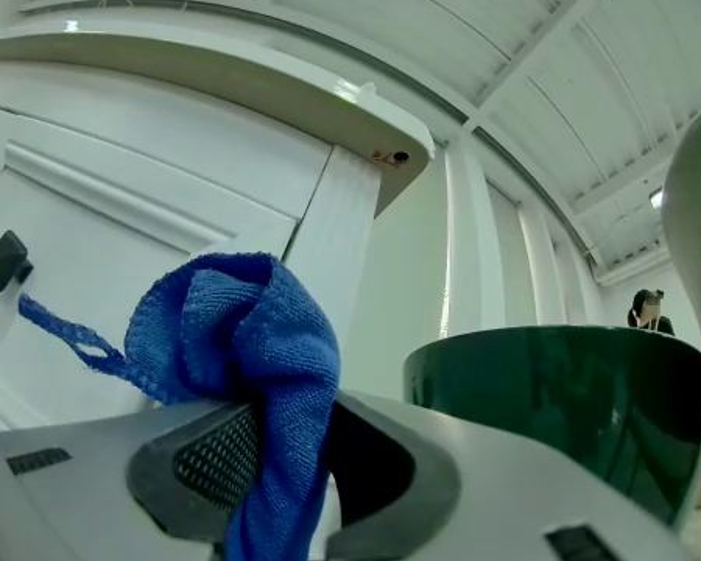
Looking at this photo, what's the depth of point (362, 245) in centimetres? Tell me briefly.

The distance between the lens and point (362, 245) is 17.2 centimeters.

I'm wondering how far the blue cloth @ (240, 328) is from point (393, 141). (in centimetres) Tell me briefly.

Measured in 3D, the distance from point (393, 141) to the blue cloth @ (240, 328) is 19.6 centimeters.

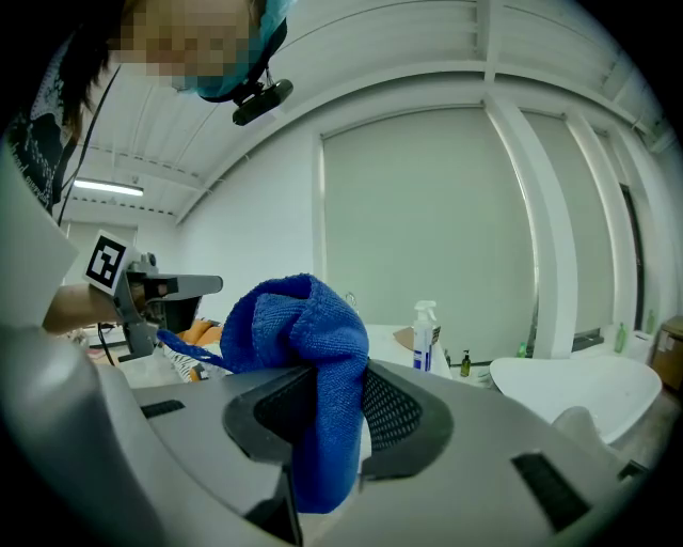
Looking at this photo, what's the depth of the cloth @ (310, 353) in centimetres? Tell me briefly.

The distance between the lens and the cloth @ (310, 353) is 8.2 centimeters.

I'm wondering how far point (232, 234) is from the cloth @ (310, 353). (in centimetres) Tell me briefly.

Measured in 3D, the distance from the cloth @ (310, 353) to point (232, 234) is 212.4 centimeters.

